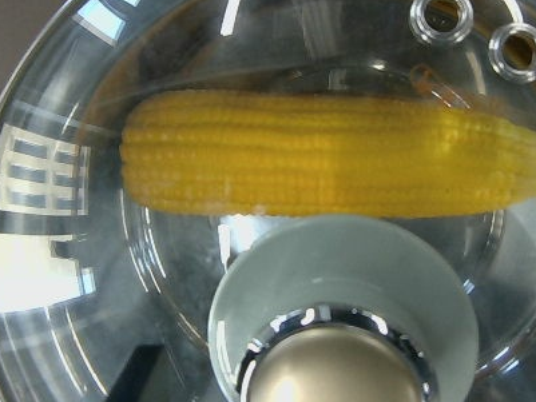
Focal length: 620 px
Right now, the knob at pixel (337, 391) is 3 cm from the gripper tips.
